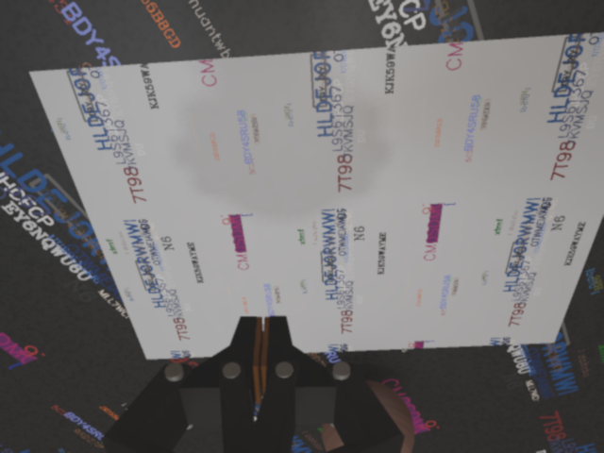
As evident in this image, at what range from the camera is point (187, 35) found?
200 millimetres

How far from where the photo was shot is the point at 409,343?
12.51 inches

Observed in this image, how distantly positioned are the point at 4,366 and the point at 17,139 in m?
0.200

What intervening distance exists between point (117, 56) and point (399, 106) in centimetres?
13.6

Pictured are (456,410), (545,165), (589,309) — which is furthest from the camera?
(456,410)

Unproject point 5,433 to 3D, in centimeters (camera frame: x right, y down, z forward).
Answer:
(-26.0, 18.2, 38.7)

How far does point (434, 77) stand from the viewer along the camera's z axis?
8.29 inches

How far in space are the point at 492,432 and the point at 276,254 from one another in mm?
267

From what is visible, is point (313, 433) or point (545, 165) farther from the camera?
point (313, 433)

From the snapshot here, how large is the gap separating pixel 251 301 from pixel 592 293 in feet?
0.736

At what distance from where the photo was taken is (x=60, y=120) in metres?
0.223

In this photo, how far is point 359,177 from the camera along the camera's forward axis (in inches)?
9.50

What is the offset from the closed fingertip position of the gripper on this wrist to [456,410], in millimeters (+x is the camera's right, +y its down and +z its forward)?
(139, 117, 225)

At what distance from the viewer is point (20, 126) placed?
226 mm

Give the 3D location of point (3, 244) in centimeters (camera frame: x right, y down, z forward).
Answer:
(-18.2, 1.1, 26.9)

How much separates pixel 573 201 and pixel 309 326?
180 millimetres

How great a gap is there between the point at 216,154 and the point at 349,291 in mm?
124

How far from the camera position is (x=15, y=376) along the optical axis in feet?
1.120

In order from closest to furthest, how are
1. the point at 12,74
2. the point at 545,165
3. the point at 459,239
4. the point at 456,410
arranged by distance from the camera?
the point at 12,74, the point at 545,165, the point at 459,239, the point at 456,410

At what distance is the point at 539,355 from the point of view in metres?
0.325

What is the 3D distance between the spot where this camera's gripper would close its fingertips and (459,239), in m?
0.166

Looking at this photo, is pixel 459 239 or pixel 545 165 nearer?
pixel 545 165

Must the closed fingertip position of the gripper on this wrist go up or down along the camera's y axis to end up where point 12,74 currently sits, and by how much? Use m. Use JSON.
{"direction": "up", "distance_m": 0.107}

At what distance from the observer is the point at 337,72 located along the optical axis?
0.687 feet

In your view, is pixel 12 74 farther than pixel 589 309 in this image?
No

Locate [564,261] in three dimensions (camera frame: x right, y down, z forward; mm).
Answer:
(163, 22, 274)
